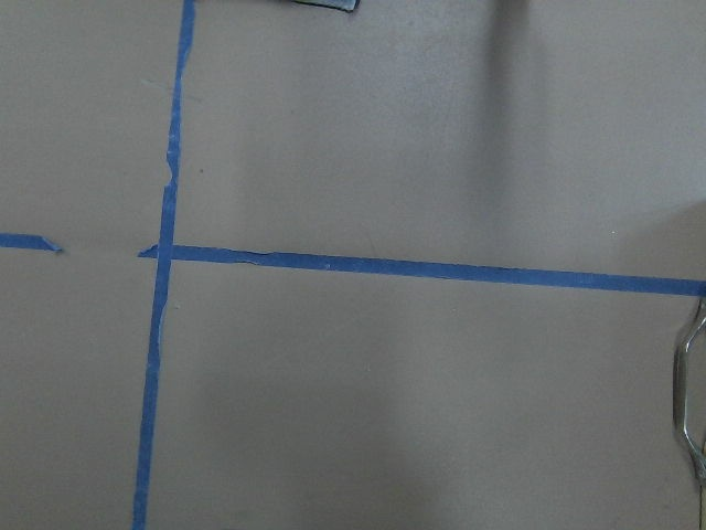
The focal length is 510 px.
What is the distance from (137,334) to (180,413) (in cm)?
6.2

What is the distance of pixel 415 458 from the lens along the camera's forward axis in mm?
334

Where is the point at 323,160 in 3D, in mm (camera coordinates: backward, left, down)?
(-347, 21, -70)

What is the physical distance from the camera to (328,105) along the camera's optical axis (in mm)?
348

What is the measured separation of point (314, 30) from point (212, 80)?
0.259ft

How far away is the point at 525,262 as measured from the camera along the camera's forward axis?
334 millimetres

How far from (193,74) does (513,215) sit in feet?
0.788

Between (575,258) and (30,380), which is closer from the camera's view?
(575,258)

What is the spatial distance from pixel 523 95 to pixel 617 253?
0.120 m

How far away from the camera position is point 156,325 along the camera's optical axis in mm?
350

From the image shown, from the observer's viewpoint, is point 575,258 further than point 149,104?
No

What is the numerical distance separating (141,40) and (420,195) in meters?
0.226

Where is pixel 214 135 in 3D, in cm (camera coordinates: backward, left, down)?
(-35.3, 9.7, -8.9)

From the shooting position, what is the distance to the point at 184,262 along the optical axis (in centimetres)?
35.1

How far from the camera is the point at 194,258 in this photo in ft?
1.149

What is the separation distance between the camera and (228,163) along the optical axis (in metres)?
0.351

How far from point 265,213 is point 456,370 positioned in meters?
0.165

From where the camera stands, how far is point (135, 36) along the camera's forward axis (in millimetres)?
361

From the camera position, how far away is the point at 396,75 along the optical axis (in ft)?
1.134

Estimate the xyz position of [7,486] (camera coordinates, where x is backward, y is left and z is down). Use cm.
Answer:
(-35.3, 24.2, 15.5)

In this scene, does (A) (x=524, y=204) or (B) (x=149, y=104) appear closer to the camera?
(A) (x=524, y=204)
